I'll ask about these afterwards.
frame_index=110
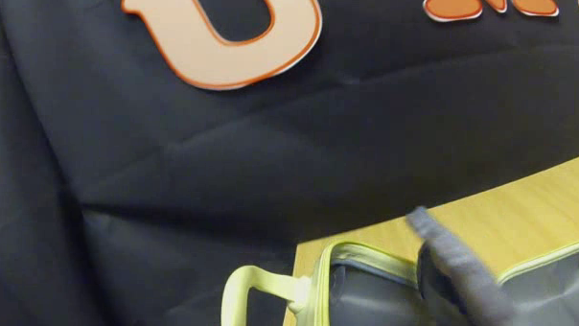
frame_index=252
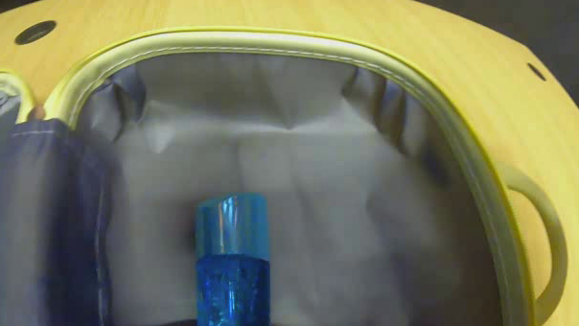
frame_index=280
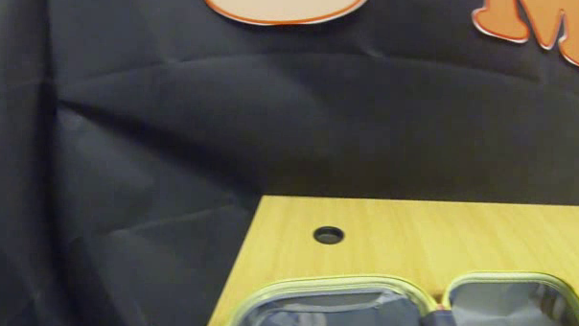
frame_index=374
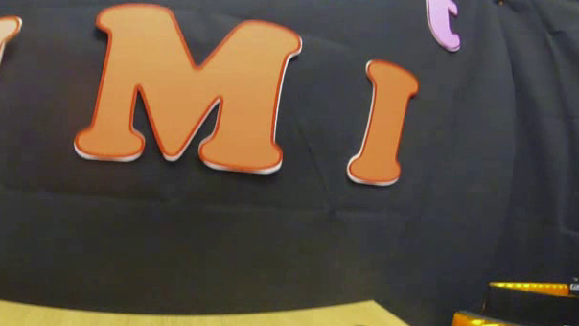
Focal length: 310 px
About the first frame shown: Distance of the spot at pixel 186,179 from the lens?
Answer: approx. 0.61 meters
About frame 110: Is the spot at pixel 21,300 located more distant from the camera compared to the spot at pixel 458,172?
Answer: no
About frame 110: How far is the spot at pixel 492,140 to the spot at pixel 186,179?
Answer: approx. 0.67 meters
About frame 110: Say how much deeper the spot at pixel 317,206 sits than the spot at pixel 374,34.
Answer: approx. 0.16 meters
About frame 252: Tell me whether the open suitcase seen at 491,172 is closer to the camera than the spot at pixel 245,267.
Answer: no
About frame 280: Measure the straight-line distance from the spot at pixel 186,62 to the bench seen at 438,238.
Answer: approx. 0.62 meters
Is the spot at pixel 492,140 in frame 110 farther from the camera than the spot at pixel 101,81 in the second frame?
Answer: yes
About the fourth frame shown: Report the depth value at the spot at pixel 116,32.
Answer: approx. 0.46 meters
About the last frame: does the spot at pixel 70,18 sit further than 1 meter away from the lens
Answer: no
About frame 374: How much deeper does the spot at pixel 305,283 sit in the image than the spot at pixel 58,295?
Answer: approx. 0.24 meters
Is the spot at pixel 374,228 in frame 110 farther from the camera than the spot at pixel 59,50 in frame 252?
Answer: yes
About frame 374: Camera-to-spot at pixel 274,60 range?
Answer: approx. 0.57 meters
